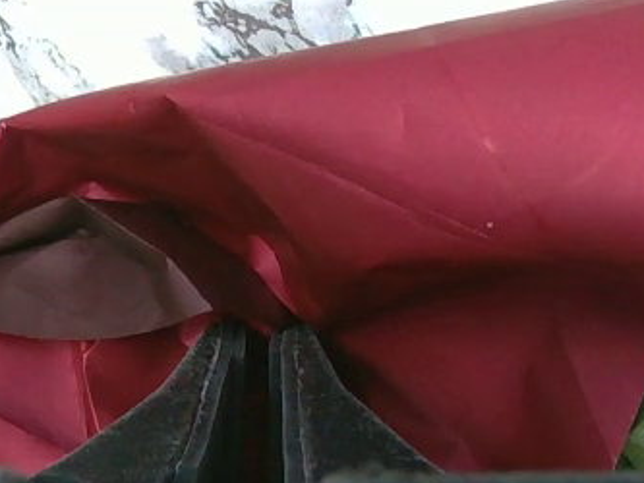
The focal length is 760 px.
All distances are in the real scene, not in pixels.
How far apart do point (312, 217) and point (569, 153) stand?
0.037 m

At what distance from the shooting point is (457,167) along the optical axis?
9.8 centimetres

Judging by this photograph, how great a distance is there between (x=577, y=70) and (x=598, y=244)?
22mm

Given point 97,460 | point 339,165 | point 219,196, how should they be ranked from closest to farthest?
point 97,460, point 339,165, point 219,196

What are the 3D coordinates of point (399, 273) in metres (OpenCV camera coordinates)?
(0.011, 0.005, 0.114)

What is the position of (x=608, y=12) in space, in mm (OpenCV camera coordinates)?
(35, -28, 94)

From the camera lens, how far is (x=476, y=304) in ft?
0.400

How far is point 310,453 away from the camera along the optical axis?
82mm

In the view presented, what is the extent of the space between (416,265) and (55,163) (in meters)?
0.072

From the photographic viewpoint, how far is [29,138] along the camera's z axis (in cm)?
13.4

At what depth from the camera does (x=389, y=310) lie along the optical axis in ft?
0.417

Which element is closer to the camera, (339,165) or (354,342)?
(339,165)

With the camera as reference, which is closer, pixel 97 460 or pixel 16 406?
pixel 97 460

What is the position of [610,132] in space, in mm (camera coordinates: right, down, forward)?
(34, -13, 91)

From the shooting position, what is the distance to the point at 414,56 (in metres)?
0.101

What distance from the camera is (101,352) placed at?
137mm

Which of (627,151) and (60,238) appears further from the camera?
(60,238)

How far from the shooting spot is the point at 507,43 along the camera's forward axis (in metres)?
0.097

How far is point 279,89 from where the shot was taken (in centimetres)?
10.7

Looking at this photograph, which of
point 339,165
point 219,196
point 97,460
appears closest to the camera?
point 97,460

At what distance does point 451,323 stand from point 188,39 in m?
0.087

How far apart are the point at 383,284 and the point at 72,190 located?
66mm
